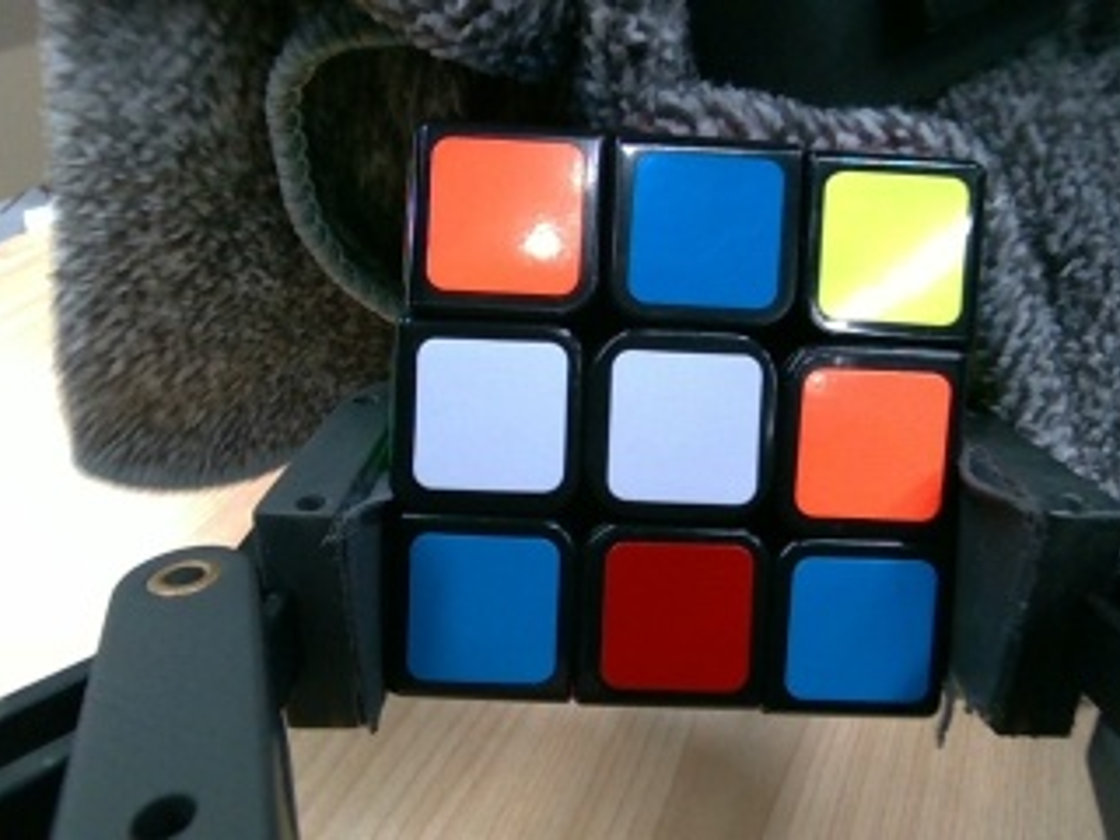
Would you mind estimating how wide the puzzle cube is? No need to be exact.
0.06 m
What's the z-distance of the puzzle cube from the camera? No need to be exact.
0.08 m
